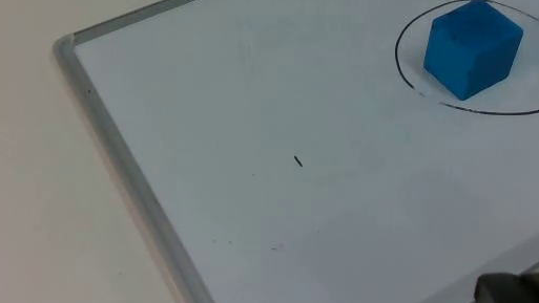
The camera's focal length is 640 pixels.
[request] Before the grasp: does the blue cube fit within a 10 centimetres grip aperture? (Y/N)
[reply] Y
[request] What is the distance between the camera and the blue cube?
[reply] 48 centimetres
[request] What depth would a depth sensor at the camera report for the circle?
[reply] 51 centimetres
